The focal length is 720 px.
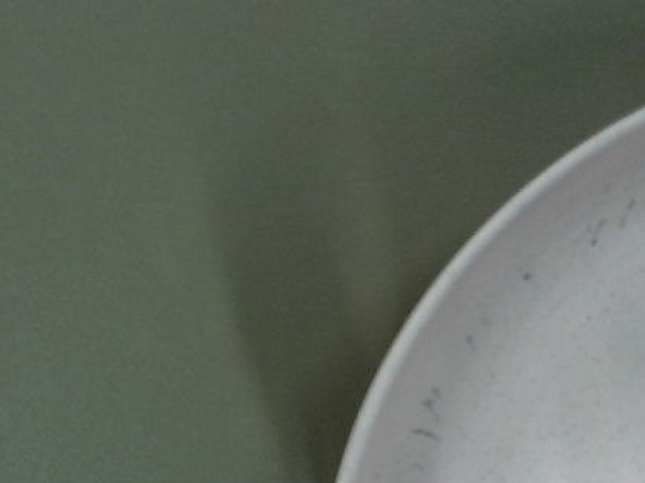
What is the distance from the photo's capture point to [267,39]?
5.84 inches

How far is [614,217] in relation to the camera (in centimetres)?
14.8

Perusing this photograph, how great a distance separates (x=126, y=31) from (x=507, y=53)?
0.080m

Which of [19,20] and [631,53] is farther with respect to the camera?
[631,53]

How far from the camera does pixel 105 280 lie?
0.148 metres

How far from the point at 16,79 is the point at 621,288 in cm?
13.2

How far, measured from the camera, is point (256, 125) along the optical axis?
15.0cm

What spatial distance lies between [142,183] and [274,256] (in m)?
0.032

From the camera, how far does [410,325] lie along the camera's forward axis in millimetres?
142

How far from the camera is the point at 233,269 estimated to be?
152 millimetres

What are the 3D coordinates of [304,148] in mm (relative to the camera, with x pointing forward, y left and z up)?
(152, 4, 20)

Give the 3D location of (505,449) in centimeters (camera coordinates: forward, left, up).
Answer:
(15.4, -3.9, -4.4)

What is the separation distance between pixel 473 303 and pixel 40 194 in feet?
0.299

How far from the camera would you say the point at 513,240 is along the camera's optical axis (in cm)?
14.4

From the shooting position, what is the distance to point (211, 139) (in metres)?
0.149

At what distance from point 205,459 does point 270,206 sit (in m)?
0.057

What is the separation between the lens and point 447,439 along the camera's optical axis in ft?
0.495

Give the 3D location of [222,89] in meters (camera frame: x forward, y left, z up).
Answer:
(0.148, 0.021, 0.031)
